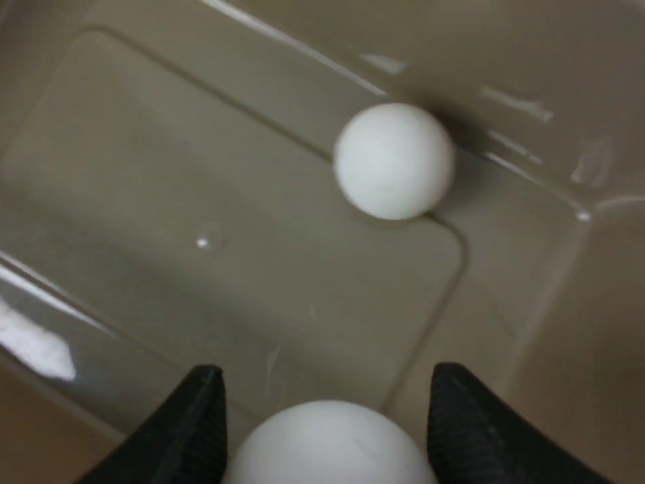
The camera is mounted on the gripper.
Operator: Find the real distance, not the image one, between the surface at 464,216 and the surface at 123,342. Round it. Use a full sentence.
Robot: The straight-line distance between the surface at 464,216 and the surface at 123,342 is 0.14 metres.
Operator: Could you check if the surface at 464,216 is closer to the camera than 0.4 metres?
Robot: yes
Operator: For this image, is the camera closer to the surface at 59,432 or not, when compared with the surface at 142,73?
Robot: yes
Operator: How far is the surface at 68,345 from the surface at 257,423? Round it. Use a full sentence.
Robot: The distance separating the surface at 68,345 and the surface at 257,423 is roughly 0.08 metres.
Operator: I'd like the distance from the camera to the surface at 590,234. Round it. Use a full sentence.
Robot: The surface at 590,234 sits 0.23 metres from the camera.
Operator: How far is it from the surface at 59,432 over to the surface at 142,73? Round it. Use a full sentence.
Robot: A straight line from the surface at 59,432 to the surface at 142,73 would be 0.13 metres long.
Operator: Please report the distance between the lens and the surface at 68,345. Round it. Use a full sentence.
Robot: The distance from the camera to the surface at 68,345 is 0.22 metres.
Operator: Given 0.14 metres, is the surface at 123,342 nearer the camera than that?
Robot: no
